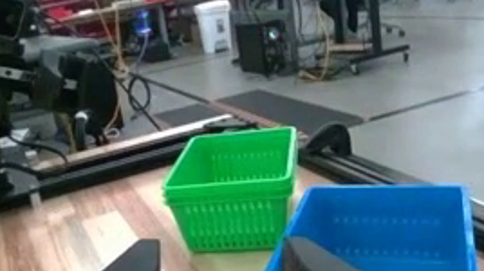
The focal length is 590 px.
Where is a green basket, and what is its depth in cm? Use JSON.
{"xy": [228, 186], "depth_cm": 49.9}
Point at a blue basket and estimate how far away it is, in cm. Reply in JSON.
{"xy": [394, 230], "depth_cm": 44.1}
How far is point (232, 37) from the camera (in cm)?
474.7
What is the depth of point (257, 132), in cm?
62.8
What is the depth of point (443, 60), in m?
4.146
